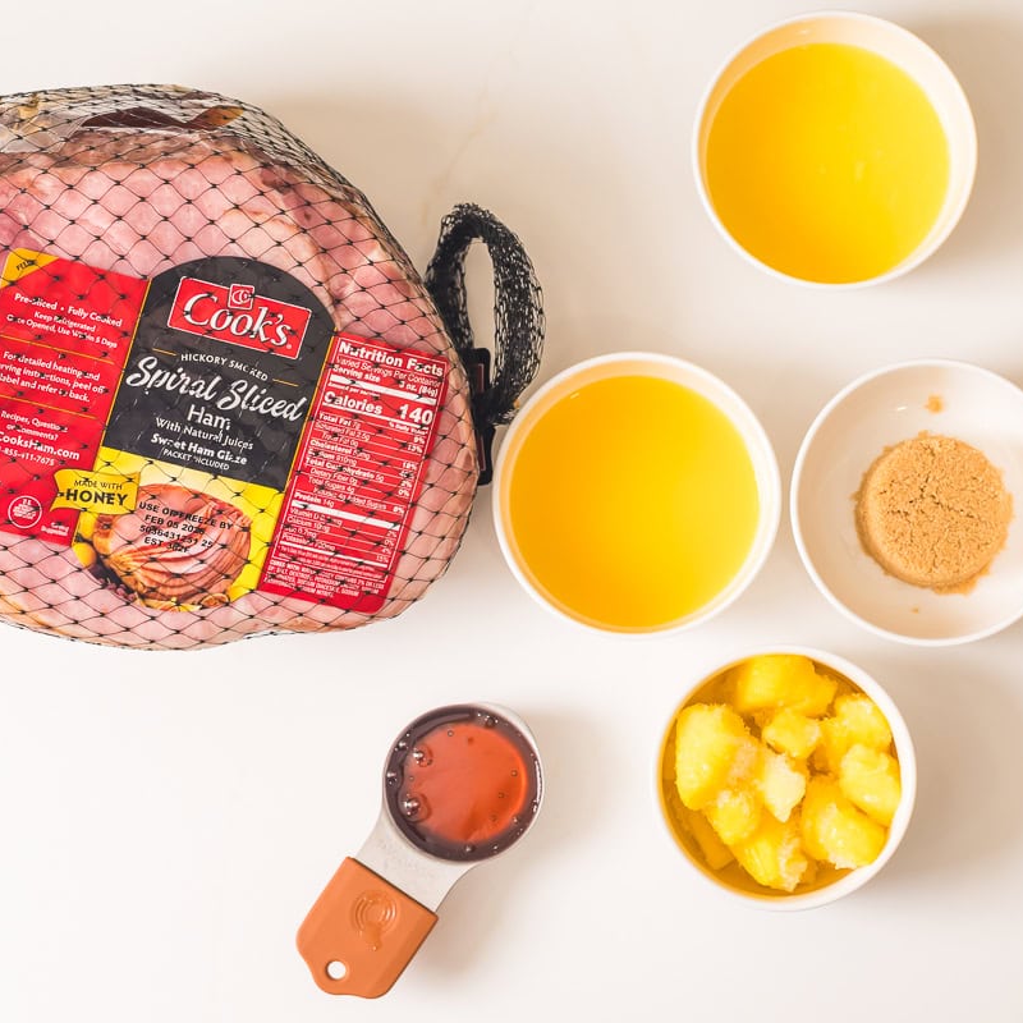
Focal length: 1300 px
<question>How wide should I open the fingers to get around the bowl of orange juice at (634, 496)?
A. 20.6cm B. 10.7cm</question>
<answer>B. 10.7cm</answer>
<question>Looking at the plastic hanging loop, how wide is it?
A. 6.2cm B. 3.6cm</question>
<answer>B. 3.6cm</answer>
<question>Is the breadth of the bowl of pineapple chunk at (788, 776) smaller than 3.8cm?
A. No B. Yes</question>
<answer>A. No</answer>
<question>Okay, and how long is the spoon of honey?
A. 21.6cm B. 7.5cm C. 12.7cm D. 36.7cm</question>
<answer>C. 12.7cm</answer>
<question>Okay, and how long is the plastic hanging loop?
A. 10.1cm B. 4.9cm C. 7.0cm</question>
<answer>A. 10.1cm</answer>
